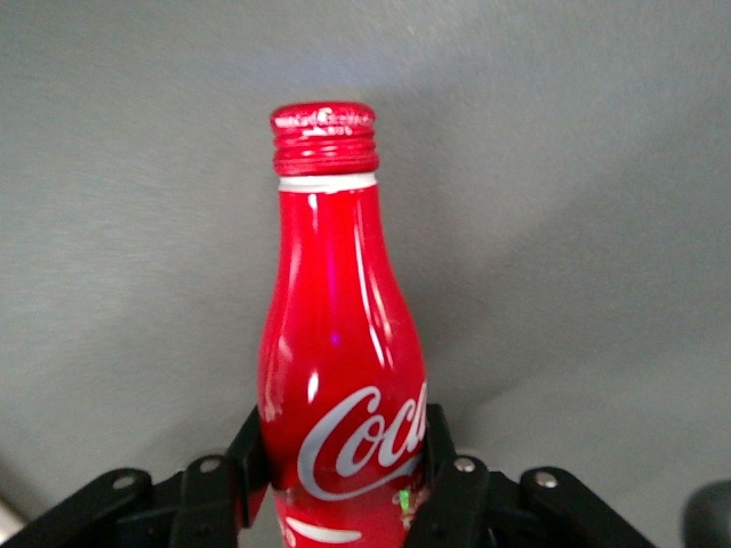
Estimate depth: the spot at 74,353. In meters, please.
From the viewpoint of this photo, the spot at 74,353 is 0.167 meters away.

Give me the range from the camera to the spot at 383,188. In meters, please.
From the viewpoint of this photo, the spot at 383,188 is 0.152 meters away.

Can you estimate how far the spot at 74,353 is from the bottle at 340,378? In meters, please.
The real-world distance between the bottle at 340,378 and the spot at 74,353 is approximately 0.120 meters.

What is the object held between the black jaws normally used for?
Holding a beverage.

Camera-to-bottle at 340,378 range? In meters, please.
Relative to the camera, the bottle at 340,378 sits at a depth of 0.110 meters.

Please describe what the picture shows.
The picture shows a red Coca-Cola bottle with a red cap held between two black gripper jaws against a plain grey background.

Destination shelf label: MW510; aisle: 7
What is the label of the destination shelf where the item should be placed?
The destination shelf label is MW510.

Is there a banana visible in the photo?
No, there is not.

